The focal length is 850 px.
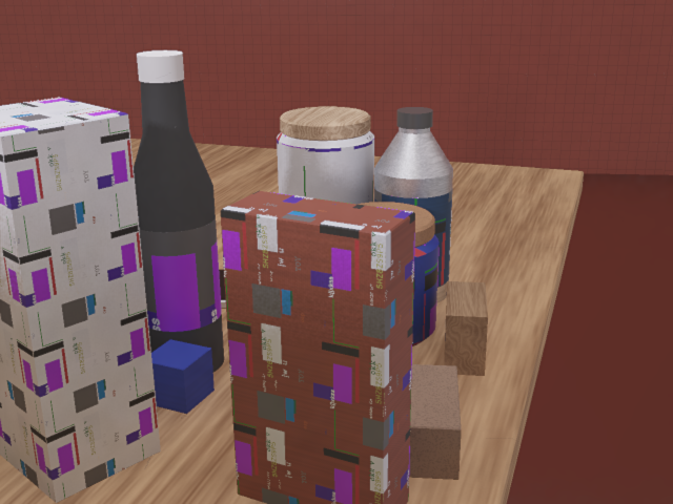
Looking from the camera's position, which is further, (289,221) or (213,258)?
(213,258)

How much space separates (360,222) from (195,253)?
0.697ft

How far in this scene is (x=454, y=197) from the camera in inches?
41.01

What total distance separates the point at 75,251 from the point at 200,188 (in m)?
0.142

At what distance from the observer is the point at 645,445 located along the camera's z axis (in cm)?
164.2

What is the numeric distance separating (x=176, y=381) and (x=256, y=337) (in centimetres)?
14.5

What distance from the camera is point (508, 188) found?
1.078 meters

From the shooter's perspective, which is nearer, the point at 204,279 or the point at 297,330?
the point at 297,330

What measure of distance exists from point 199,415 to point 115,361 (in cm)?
10.2

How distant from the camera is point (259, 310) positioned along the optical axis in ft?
1.452

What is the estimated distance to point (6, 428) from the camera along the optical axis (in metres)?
0.513

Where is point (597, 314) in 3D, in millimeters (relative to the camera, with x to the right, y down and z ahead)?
(676, 162, 2205)

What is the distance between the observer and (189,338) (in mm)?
612

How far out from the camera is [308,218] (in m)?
0.417

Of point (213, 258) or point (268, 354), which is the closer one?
point (268, 354)

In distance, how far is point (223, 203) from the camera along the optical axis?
3.382 feet

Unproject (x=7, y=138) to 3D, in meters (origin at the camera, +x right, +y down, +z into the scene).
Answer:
(-0.160, -0.056, 0.416)

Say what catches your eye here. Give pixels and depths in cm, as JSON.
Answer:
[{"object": "bottle", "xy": [176, 214], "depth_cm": 57.8}, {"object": "box", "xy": [72, 298], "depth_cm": 46.3}, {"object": "cube", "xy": [182, 375], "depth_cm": 56.8}]
